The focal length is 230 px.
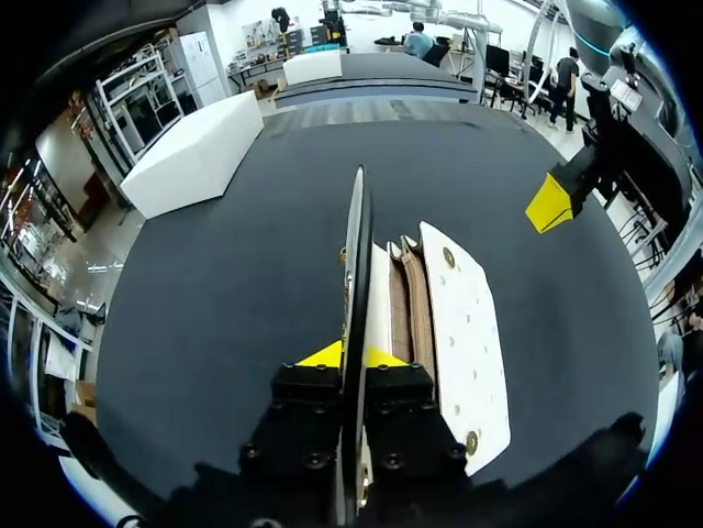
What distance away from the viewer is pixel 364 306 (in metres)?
0.10

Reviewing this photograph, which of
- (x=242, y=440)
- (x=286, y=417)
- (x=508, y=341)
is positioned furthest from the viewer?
(x=508, y=341)

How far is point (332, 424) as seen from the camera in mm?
65

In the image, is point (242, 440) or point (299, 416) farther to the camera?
point (242, 440)

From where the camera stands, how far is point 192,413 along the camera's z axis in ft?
0.71

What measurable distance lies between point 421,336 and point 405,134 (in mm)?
553

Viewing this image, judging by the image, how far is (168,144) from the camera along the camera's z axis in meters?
0.40

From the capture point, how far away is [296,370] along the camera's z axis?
0.09 meters

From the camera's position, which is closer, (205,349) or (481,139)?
(205,349)

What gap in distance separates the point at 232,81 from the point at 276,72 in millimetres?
1113

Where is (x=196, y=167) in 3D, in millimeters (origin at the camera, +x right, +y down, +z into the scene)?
(-332, -202, 387)

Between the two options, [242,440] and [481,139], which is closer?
[242,440]

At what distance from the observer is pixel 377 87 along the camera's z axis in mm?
861

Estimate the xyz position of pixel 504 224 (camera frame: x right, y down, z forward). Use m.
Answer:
(0.270, -0.066, 0.341)

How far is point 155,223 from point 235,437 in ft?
1.83

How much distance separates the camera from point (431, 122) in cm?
57.0

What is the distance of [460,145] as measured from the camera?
1.599 feet

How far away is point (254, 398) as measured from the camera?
9.15 inches

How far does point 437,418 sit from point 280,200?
42.9 centimetres

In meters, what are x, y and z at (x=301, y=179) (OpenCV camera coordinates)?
(-0.102, -0.169, 0.451)

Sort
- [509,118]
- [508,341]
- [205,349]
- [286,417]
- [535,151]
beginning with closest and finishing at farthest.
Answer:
[286,417] < [508,341] < [205,349] < [535,151] < [509,118]

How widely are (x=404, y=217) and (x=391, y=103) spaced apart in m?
0.58

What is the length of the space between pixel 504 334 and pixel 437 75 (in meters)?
1.50
